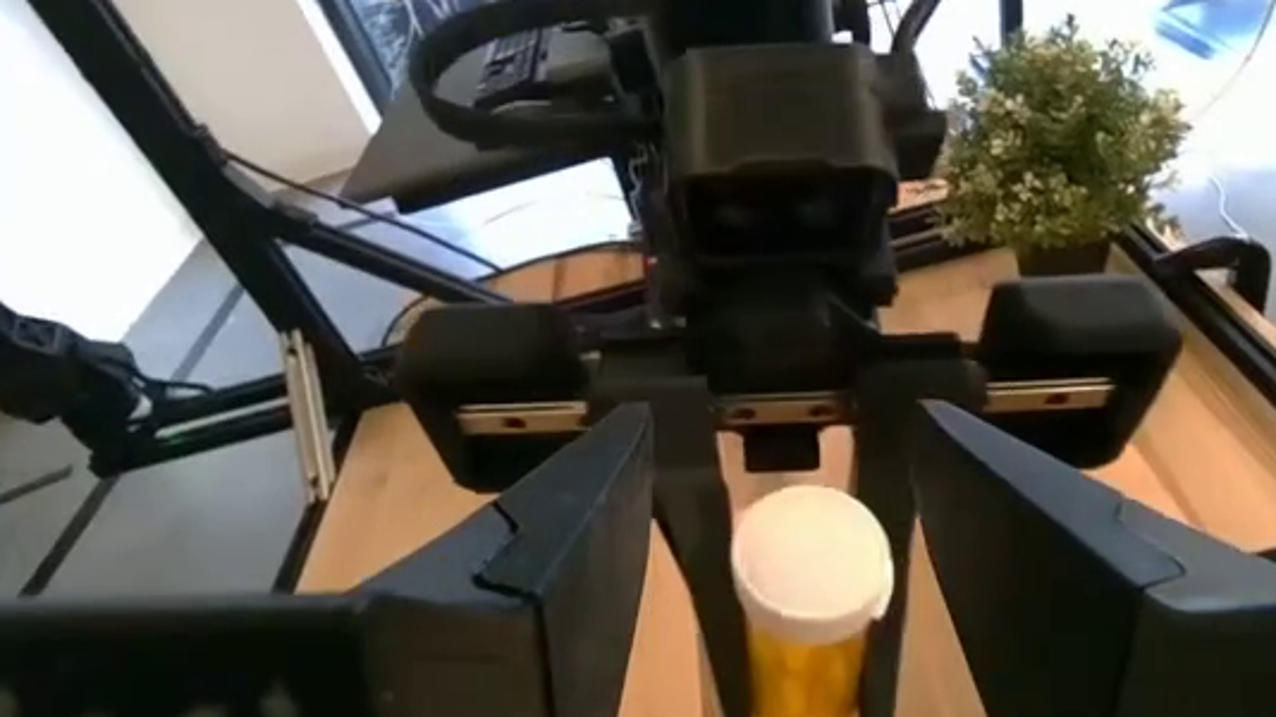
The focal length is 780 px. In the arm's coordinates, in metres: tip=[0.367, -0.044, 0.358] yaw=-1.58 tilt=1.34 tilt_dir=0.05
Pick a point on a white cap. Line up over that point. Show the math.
White cap: at (813, 572)
Spot straight below the gripper: (829, 565)
Error right in the picture ~ -0.002 m
Error up in the picture ~ -0.001 m
Picture right, in the arm's axes = (cos(yaw), sin(yaw)) = (cos(-1.58), sin(-1.58)) = (-0.009, -1.000)
Picture up, in the arm's axes = (-sin(yaw), cos(yaw)) = (1.000, -0.009)
Move = error right * picture right + error up * picture up = -0.002 * (-0.009, -1.000) + (-0.001) * (1.000, -0.009) = (-0.001, 0.002) m
New position = tip + move = (0.367, -0.044) + (-0.001, 0.002) = (0.366, -0.042) m
Distance to move = sqrt((-0.001)**2 + 0.002**2) = 0.002 m
Already lined up (within 0.02 m)? 0.002 < 0.02, so yes
